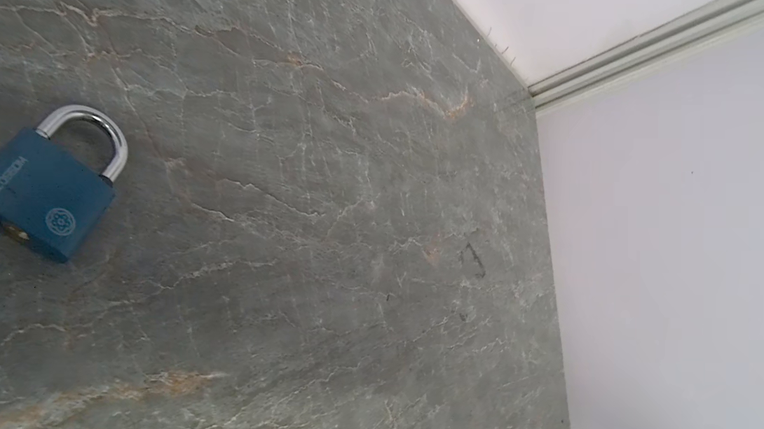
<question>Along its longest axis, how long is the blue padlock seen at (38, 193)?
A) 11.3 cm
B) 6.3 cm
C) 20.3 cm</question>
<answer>B) 6.3 cm</answer>
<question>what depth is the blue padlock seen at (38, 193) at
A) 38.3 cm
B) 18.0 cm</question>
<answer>B) 18.0 cm</answer>
